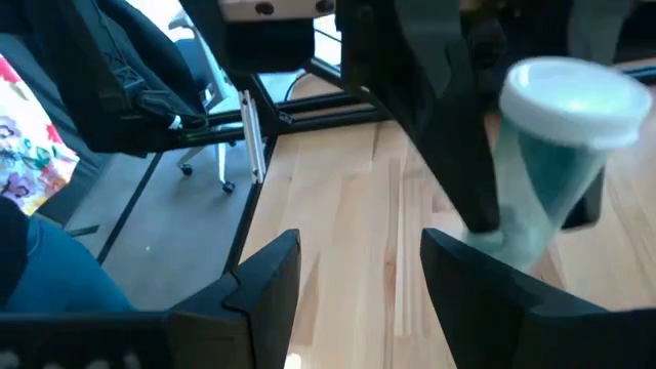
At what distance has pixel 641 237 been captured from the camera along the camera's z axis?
337mm

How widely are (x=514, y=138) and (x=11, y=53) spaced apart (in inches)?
101.10

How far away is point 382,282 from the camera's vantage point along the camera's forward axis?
0.394 meters

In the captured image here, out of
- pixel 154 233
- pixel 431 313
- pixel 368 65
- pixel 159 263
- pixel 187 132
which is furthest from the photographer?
pixel 154 233

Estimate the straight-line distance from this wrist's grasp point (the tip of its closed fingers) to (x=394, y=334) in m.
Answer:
0.290

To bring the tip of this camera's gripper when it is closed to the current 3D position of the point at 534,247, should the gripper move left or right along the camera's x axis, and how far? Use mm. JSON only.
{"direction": "right", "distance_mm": 44}

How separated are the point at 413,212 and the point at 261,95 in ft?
1.036

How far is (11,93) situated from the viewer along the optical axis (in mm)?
1668

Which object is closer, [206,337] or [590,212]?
[206,337]

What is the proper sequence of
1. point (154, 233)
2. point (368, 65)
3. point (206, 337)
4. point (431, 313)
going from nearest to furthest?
point (206, 337) → point (368, 65) → point (431, 313) → point (154, 233)

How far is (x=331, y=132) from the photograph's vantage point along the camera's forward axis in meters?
0.573

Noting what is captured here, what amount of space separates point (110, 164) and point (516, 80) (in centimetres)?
273.5

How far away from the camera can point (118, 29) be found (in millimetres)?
1091

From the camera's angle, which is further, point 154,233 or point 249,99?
point 154,233

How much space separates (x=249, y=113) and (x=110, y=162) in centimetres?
226.9

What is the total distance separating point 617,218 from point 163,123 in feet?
2.383

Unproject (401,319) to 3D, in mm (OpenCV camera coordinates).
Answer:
(73, 147, 363)

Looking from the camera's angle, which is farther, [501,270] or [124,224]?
[124,224]

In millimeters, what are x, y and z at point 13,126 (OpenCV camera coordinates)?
(-1582, -287, 1619)

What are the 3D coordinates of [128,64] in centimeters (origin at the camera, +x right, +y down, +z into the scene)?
(-36.4, -21.4, 58.1)

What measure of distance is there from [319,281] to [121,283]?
1.634 metres

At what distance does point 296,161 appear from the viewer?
557 mm

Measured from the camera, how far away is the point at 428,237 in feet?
0.328

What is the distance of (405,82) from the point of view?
10.8 cm

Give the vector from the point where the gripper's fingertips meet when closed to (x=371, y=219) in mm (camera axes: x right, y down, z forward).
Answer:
(39, 28, 339)

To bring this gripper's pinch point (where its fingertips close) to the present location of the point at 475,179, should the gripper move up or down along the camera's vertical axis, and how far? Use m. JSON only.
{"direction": "up", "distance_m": 0.020}

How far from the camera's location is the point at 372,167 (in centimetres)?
49.9
